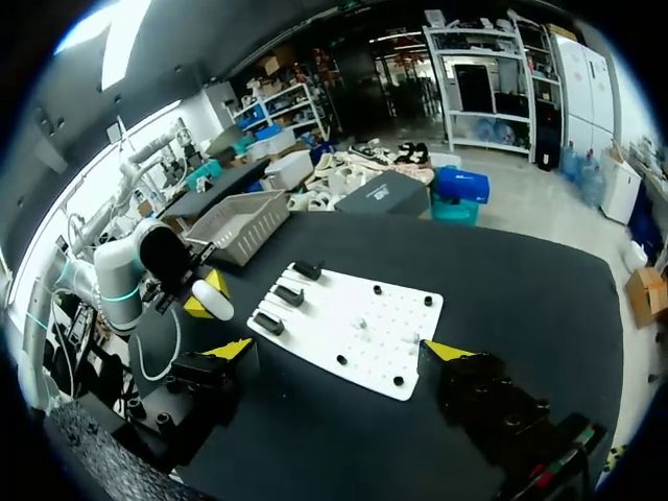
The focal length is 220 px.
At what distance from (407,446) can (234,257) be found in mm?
505

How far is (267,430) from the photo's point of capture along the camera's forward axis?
0.751 feet

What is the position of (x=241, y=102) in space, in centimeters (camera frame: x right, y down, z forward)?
(-220.0, -362.4, 367.6)

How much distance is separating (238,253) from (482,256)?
0.52 m

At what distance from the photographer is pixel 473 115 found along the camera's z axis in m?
1.91

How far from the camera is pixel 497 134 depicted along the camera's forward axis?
192.4cm

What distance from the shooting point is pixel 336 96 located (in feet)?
9.88

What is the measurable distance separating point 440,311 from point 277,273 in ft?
1.07

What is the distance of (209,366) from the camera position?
0.216 feet

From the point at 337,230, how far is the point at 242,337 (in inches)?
12.04

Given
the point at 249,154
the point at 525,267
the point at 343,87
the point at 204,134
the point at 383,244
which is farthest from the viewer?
the point at 204,134

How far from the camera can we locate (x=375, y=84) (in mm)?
2923

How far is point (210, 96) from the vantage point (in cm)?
317.1

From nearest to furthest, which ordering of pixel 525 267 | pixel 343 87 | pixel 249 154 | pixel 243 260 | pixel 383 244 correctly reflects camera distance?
1. pixel 525 267
2. pixel 383 244
3. pixel 243 260
4. pixel 249 154
5. pixel 343 87

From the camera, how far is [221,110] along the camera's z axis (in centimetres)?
353.7

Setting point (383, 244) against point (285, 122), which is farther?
point (285, 122)

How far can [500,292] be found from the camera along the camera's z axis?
0.876 feet

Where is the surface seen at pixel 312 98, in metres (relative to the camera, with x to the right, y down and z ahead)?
(-0.408, -2.578, 2.756)

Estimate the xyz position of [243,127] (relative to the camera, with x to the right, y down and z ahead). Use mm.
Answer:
(-1984, -2815, 3679)

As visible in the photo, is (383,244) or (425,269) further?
(383,244)

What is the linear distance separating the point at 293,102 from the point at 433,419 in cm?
420.0

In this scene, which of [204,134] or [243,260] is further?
[204,134]

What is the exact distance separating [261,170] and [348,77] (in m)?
3.12
